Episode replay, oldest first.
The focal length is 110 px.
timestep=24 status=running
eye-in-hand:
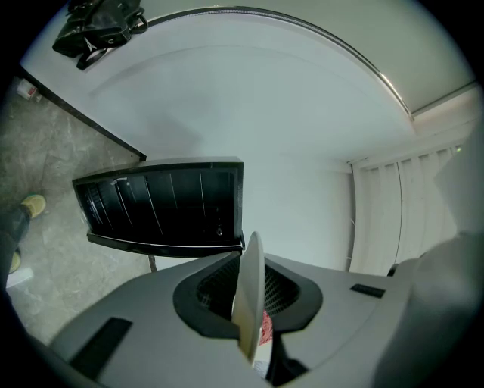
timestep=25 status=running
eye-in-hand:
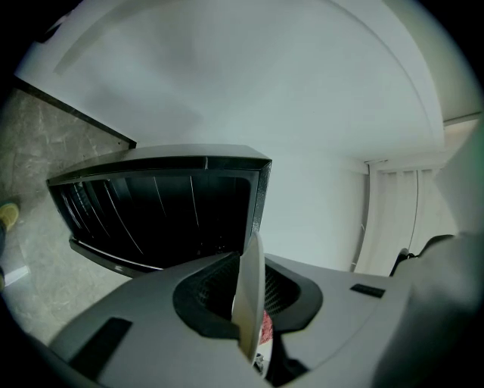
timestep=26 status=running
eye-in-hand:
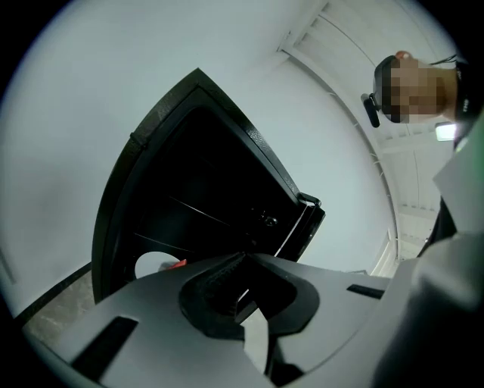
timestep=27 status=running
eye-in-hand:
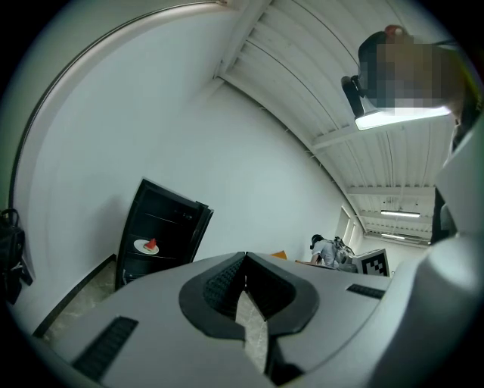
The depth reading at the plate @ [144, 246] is 49 cm.
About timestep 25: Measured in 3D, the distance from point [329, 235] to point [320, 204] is 41 cm.
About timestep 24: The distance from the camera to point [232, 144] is 98 cm.
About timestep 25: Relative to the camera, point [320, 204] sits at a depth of 102 cm.
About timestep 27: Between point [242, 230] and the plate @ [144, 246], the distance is 113 cm.
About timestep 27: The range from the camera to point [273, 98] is 139 cm.
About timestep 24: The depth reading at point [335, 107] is 46 cm.
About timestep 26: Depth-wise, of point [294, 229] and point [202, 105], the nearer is point [202, 105].
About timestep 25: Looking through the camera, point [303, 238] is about 103 cm away.
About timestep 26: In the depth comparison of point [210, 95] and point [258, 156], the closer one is point [210, 95].
